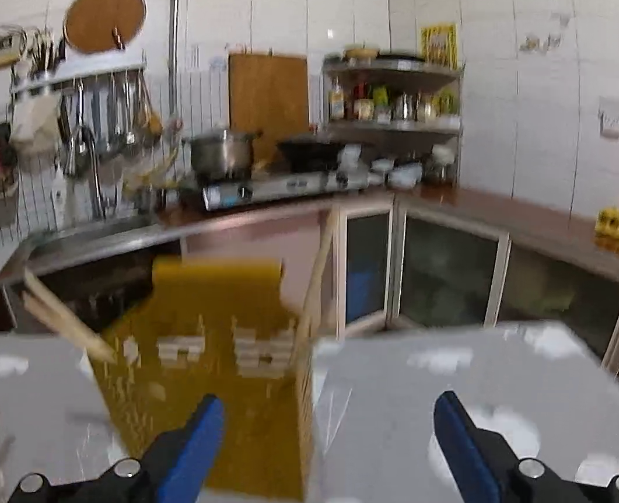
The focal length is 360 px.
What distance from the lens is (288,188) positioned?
4.267 ft

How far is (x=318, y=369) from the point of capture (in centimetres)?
38.4

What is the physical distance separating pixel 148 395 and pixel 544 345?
47.0 cm

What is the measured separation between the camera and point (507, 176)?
1596 mm

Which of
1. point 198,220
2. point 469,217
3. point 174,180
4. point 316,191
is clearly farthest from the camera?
point 174,180

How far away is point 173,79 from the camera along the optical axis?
1394 millimetres

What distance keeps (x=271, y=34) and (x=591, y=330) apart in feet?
6.209

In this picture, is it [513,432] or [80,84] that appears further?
[80,84]

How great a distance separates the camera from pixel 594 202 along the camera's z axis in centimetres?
122.7

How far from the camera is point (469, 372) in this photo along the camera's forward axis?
365 mm

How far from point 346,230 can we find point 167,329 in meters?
1.187

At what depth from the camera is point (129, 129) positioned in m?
1.320

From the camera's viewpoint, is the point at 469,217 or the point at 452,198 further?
the point at 452,198

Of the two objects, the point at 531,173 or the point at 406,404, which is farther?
the point at 531,173

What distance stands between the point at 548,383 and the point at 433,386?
0.489 ft

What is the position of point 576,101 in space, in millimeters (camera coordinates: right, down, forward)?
(1169, -733, 1188)

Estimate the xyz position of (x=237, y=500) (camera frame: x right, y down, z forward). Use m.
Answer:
(-0.060, 0.193, 0.229)

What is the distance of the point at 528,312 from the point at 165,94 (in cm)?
171.7

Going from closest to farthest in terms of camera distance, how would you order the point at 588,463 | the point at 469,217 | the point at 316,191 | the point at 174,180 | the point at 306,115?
1. the point at 588,463
2. the point at 469,217
3. the point at 316,191
4. the point at 174,180
5. the point at 306,115

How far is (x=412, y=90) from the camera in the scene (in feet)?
6.041

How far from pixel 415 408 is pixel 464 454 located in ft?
0.892

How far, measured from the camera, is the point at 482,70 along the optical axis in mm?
1555

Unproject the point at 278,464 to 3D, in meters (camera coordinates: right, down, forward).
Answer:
(-0.023, 0.145, 0.216)
